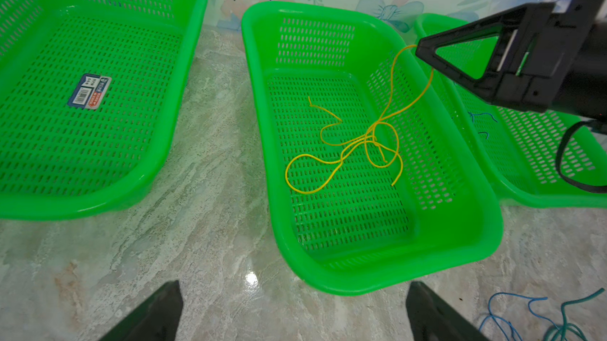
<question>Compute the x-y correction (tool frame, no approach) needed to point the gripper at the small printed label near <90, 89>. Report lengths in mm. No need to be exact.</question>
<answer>left: 273 mm / up: 15 mm</answer>
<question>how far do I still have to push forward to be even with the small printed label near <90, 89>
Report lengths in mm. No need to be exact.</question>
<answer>around 261 mm</answer>
